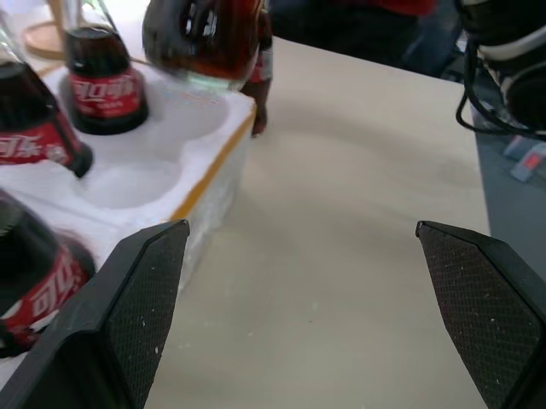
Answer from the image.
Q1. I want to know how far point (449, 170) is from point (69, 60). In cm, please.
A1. 41.2 centimeters

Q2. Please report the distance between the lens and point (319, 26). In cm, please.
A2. 84.6 centimeters

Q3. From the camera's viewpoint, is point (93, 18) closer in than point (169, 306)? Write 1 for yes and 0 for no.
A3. 0

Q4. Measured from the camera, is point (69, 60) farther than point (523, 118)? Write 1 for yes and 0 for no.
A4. 0

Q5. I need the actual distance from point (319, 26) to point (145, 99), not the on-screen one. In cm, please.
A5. 70.2 centimeters

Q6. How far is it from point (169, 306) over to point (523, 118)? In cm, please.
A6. 33.6 centimeters

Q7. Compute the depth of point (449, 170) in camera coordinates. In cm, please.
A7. 41.8 centimeters

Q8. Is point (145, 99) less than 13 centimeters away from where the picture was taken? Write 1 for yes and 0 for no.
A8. 0

